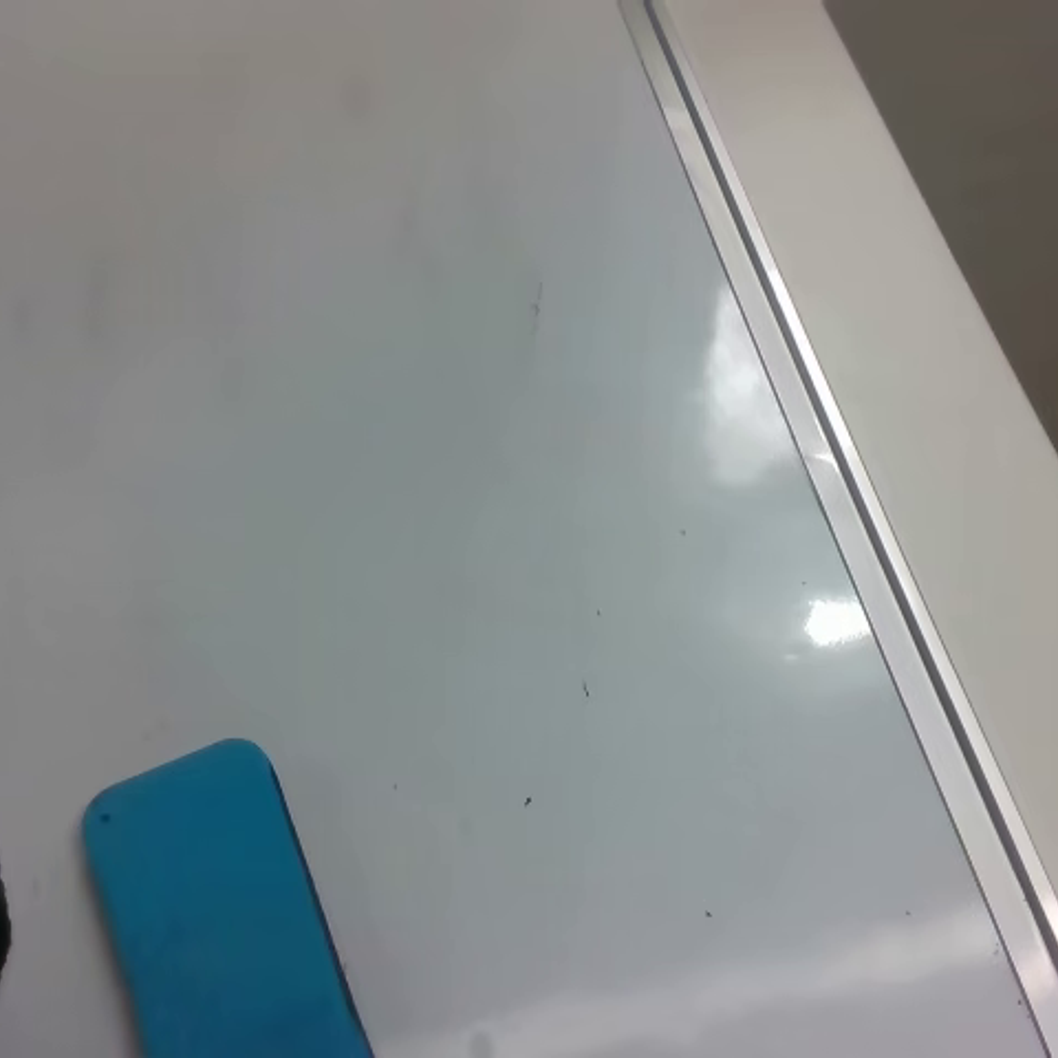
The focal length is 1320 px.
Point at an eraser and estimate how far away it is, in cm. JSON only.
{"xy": [221, 902], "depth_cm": 34.2}
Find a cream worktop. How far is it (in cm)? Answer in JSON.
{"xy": [946, 375], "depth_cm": 43.5}
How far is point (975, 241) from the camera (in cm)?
93.8
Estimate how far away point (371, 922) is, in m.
0.340
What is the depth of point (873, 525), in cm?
40.3
